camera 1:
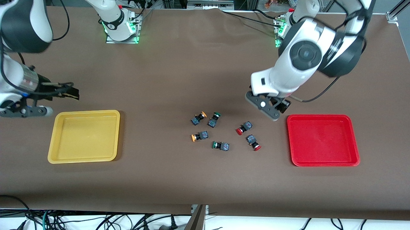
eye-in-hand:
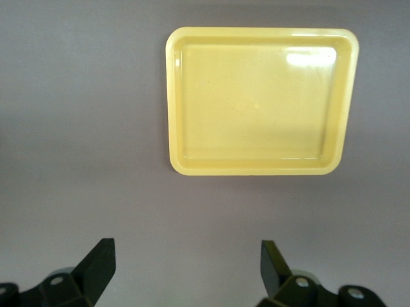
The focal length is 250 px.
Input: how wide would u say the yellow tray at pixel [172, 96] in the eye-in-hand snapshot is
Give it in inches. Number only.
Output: 13.3
